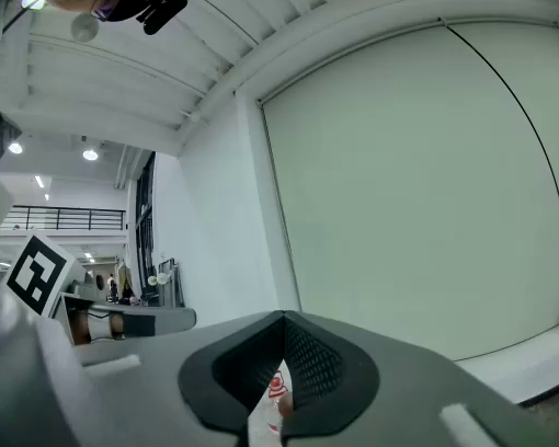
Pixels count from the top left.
Tell me the distance between the camera and point x=238, y=284. Report lengths in m. Just the number.
Answer: 1.001
How far from the camera would you say point x=371, y=231 is, in m? Just the number.
Answer: 0.736
Compute the norm of the vector from point x=371, y=231 to point x=414, y=179. Report lengths in m. Just the number.
Answer: 0.332
What's the range from the camera to point x=414, y=179, in m? Just the number.
Answer: 0.628
How distant is point x=354, y=98 from point x=286, y=178, in m? Just the number.
Answer: 0.646
What's the z-distance of point x=286, y=178 from the camera, in m? Just the number.
Answer: 1.040
